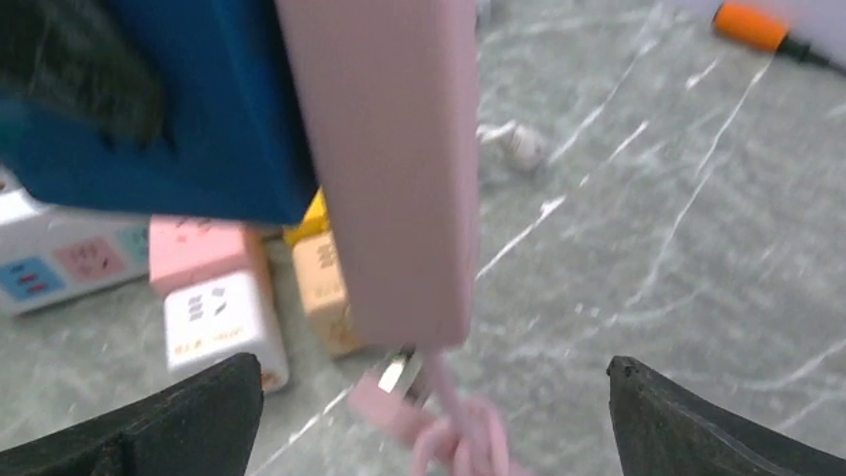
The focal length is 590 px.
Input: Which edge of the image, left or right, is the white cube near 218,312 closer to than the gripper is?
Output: Left.
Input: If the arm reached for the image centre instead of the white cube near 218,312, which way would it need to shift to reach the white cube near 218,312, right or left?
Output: Left.
